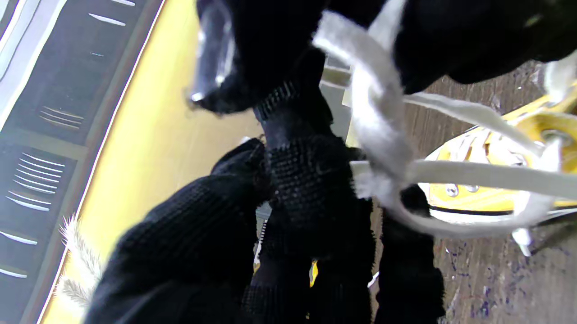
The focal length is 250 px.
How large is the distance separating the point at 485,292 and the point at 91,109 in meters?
0.575

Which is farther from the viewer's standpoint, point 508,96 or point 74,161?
point 74,161

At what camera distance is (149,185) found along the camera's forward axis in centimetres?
43.5

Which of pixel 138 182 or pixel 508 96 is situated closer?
pixel 508 96

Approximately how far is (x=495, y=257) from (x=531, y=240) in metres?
0.027

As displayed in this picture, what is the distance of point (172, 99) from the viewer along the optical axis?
0.450 m

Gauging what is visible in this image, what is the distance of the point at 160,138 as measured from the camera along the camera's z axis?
0.443 m

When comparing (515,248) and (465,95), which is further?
(465,95)

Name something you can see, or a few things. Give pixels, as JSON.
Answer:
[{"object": "white lace", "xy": [379, 135]}]

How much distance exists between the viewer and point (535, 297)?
141mm

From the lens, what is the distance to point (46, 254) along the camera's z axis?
406mm

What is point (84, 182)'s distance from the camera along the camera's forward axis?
0.421 m

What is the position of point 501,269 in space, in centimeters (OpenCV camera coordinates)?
(15.2, 6.5, 16.5)

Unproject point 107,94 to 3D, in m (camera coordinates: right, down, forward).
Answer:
(-0.305, -0.142, 0.434)

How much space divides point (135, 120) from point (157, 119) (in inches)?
1.43

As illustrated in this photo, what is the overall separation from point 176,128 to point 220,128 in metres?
0.077

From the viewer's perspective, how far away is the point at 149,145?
0.440m

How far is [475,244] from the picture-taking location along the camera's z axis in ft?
0.624
